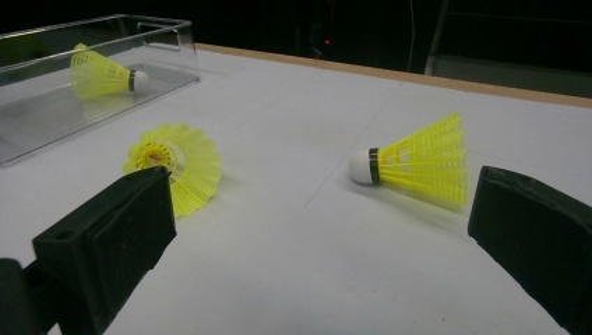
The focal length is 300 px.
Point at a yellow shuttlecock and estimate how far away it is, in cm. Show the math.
Location: (175, 147)
Edges: (143, 134), (212, 194)
Span in pixels = sqrt((212 - 143)^2 + (194 - 134)^2) = 91 px
Actual span: about 6.3 cm
Distance from the camera = focal length * actual span / span in pixels = 300 * 6.3 / 91 = 20.8 cm
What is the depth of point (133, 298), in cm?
16.3
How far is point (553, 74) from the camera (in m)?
1.207
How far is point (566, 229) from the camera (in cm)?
6.4
